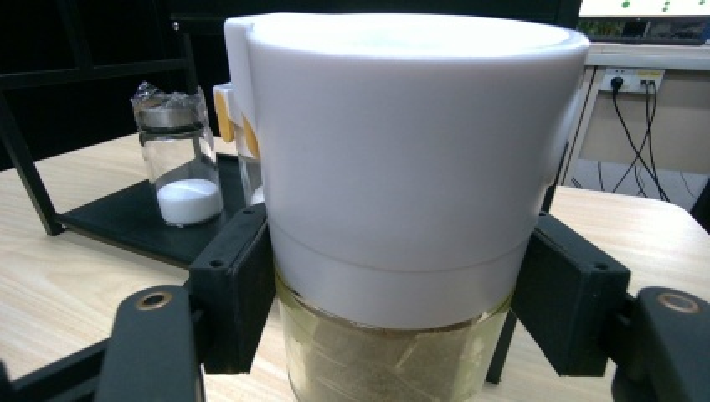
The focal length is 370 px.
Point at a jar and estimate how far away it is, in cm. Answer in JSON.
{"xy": [176, 138], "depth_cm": 29.4}
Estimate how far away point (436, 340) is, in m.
0.064
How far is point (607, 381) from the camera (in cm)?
20.4
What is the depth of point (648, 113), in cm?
130.9
